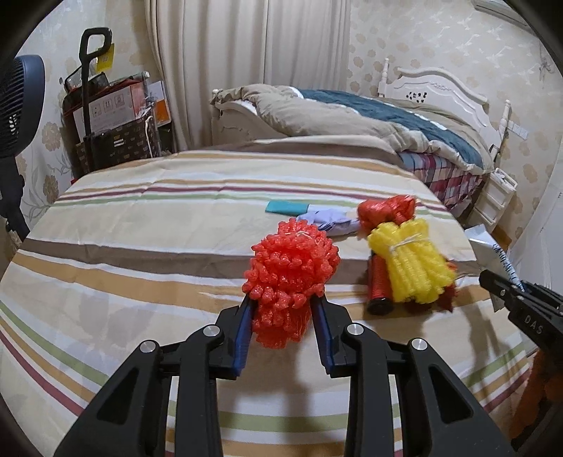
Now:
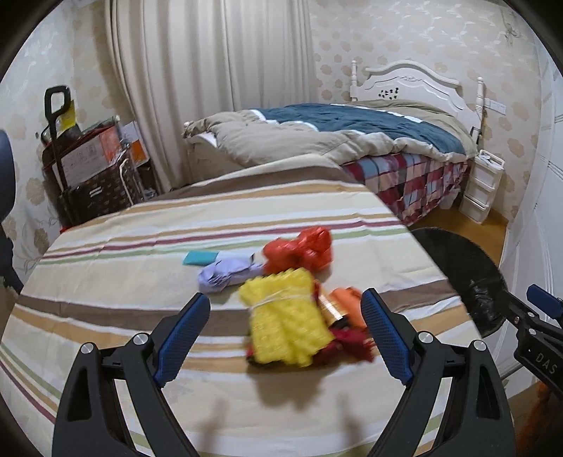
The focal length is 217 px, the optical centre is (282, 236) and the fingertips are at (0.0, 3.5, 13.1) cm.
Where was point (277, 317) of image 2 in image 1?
[418, 256]
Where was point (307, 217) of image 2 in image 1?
[378, 190]
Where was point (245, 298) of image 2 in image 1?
[384, 239]
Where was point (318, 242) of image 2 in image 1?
[409, 208]
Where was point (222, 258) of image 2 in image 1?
[318, 209]
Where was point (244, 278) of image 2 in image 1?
[345, 230]
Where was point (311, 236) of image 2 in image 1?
[403, 202]
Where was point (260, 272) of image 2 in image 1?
[356, 228]
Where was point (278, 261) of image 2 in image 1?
[374, 219]
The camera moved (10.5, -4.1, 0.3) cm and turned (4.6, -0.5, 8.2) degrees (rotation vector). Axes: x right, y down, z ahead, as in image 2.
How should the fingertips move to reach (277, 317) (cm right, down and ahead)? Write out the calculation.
Match in image 1: (418, 256)
Lens distortion: too large to triangulate
Depth ≈ 13.4 cm
Right of the camera ≈ -0.4 cm
Down from the camera ≈ 5.3 cm
Offset = (right, down, depth) - fingertips = (-0.4, 5.3, 13.4) - (0.0, 3.5, 13.1) = (-0.4, 1.8, 0.3) cm
Between the fingers? no
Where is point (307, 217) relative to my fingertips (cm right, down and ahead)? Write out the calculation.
Match in image 1: (378, 190)
Lens distortion: too large to triangulate
Depth ≈ 31.1 cm
Right of the camera = (x - centre x) * depth / focal length = (307 - 282) * 31.1 / 217 = 3.6 cm
Down from the camera = (y - centre y) * depth / focal length = (217 - 236) * 31.1 / 217 = -2.7 cm
Offset = (right, down, depth) - fingertips = (3.6, -2.7, 31.1) - (0.0, 3.5, 13.1) = (3.6, -6.2, 18.0) cm
Between the fingers? no
